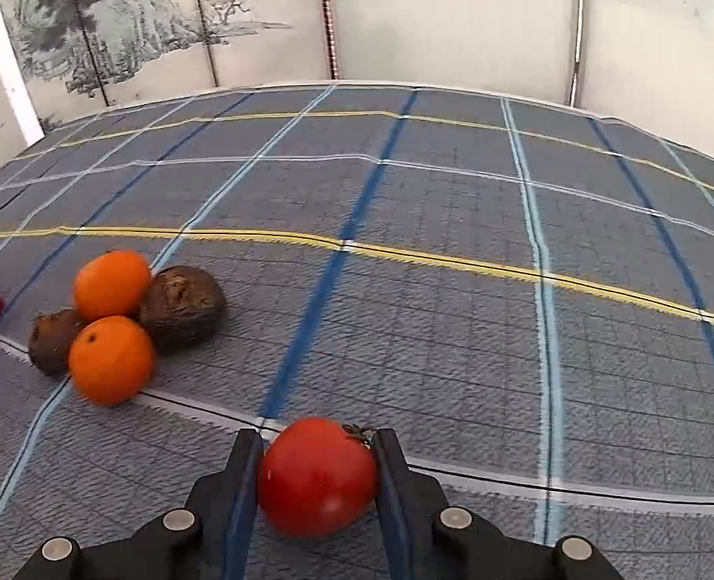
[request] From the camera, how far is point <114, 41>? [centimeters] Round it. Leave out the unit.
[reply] 101
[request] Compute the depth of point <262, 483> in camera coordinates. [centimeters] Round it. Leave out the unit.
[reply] 10
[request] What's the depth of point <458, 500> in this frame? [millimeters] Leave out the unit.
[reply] 115
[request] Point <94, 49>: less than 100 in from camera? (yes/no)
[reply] Yes
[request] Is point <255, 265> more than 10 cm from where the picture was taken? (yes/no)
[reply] Yes
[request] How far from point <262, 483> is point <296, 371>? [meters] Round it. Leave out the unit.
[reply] 0.06
